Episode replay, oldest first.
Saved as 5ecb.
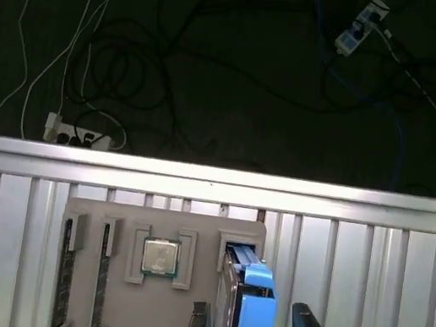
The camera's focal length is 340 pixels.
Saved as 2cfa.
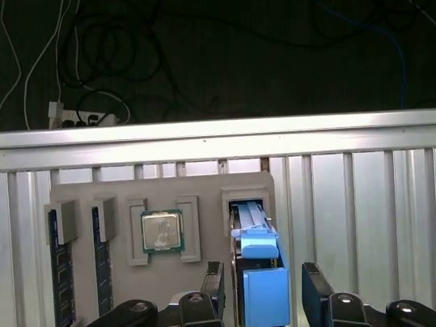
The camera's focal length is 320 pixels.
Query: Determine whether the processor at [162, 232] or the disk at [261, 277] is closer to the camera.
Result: disk
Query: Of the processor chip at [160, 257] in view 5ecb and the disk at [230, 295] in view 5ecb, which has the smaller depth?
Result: disk
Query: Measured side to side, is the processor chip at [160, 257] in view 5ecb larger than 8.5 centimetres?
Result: no
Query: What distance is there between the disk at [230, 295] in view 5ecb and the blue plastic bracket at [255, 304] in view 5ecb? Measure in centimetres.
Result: 2.4
